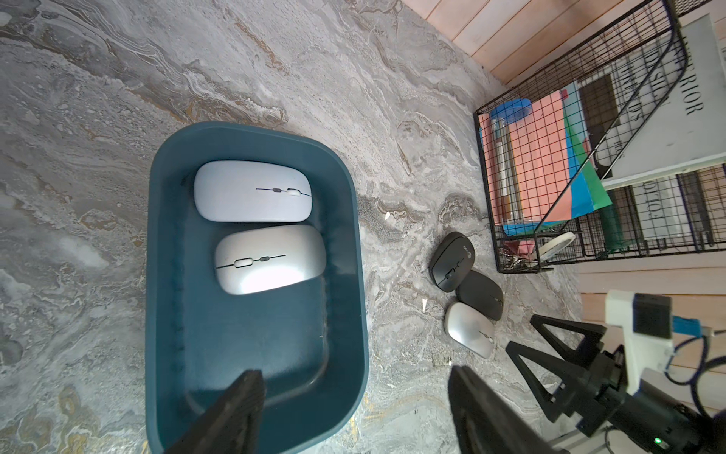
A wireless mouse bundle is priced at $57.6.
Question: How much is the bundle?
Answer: $57.6

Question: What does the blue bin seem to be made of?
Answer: Plastic

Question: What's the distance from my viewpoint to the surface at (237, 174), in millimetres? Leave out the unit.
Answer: 243

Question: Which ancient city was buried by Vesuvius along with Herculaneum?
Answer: Pompeii

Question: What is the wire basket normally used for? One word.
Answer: Storage

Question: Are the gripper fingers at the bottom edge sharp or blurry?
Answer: Blurry

